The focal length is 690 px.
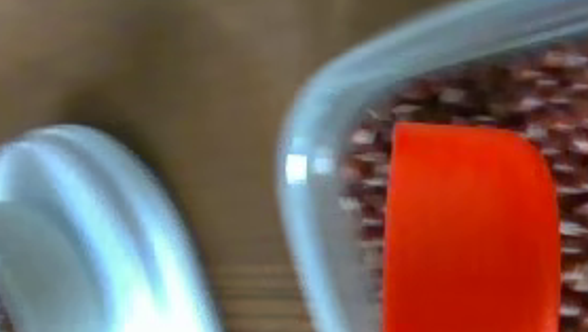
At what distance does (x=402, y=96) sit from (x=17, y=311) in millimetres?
206

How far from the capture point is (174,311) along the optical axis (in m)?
0.34

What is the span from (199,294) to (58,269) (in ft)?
0.21

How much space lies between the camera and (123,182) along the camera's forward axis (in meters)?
0.34

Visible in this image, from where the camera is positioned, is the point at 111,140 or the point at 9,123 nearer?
the point at 111,140

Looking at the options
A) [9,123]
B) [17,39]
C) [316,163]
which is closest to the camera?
[316,163]

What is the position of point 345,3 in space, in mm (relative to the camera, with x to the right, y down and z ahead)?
(20, -59, 258)

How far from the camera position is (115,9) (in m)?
0.35

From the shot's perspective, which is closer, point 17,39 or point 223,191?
point 223,191

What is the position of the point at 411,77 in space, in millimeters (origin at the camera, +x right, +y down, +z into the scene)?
(30, -23, 176)

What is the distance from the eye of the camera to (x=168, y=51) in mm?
331

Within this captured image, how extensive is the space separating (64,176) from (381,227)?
195 mm

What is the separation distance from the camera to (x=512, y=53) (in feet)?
0.55

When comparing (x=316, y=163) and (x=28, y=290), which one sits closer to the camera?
(x=316, y=163)

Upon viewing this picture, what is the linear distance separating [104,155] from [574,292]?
0.24 meters

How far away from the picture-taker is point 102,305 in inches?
13.39

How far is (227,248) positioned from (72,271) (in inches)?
2.80

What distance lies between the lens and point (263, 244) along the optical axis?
321mm

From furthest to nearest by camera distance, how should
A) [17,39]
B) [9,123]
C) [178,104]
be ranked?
[9,123]
[17,39]
[178,104]

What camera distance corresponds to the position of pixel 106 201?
33.2 centimetres

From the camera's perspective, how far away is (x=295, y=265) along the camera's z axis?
310 mm

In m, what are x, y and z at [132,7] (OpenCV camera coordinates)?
(-0.074, -0.073, 0.341)
